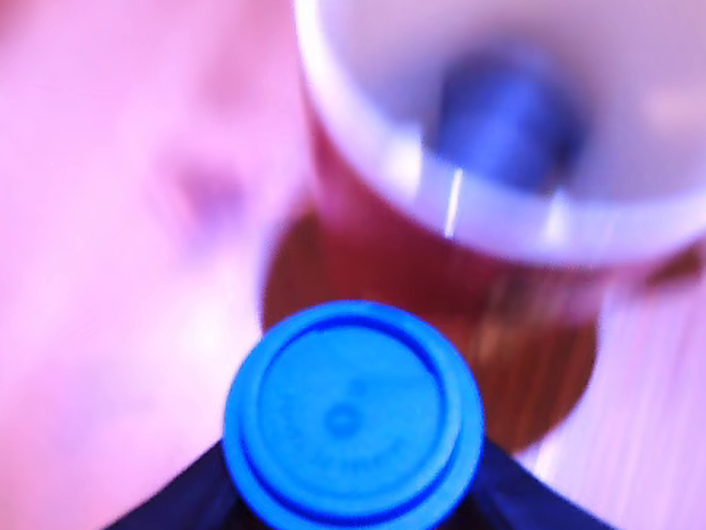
What's the depth to the dark capsule @ (509, 121)?
approx. 6.4 in
Camera distance of the spot at (272, 56)?
approx. 7.8 in
Compare the spot at (318, 279) with the blue capsule @ (353, 427): which one is closer to the camera?
the blue capsule @ (353, 427)
how far the dark capsule @ (509, 121) from the spot at (19, 519)
approx. 5.4 in
From the camera, how far is the spot at (11, 261)?
approx. 6.7 in
Could you check if the spot at (420, 339) is closer to the camera than 6 in?
yep
